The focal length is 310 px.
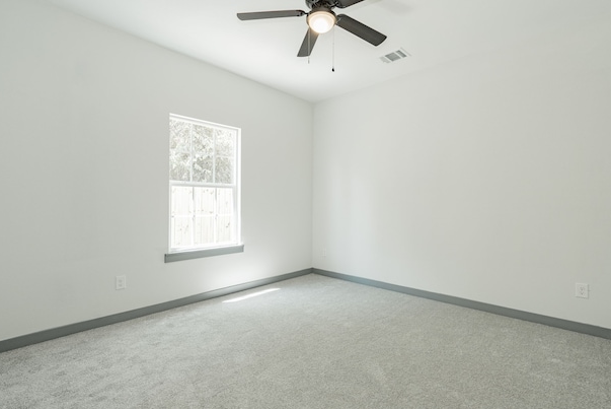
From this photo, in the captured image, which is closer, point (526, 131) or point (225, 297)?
point (526, 131)

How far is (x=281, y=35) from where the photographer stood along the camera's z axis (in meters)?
3.10

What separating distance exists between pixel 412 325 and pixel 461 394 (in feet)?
3.63

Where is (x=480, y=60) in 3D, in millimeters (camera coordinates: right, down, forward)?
(1947, -1598, 3411)

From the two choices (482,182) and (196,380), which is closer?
(196,380)

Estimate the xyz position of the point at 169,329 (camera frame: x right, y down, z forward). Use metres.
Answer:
(-1.26, 1.15, 2.93)

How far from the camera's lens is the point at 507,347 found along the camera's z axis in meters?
2.52

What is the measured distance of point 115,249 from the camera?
3.08 meters

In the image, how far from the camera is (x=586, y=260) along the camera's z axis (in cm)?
279

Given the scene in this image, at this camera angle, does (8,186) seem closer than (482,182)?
Yes

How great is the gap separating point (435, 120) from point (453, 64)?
651 mm

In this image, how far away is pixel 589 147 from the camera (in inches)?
110

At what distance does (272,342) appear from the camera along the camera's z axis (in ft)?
8.67

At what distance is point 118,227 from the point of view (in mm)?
3100

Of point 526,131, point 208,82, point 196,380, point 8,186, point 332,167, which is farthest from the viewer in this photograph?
point 332,167

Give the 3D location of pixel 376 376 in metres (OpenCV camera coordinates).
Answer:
(0.48, 1.16, 2.12)

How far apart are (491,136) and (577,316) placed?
1.89 metres

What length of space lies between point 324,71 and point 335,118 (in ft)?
3.35

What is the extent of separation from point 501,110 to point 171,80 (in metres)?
3.61

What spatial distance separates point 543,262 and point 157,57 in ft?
14.8

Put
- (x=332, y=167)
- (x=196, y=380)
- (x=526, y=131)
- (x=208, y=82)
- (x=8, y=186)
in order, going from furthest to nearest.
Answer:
(x=332, y=167), (x=208, y=82), (x=526, y=131), (x=8, y=186), (x=196, y=380)

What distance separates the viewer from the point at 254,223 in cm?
437

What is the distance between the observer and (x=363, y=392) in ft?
6.35
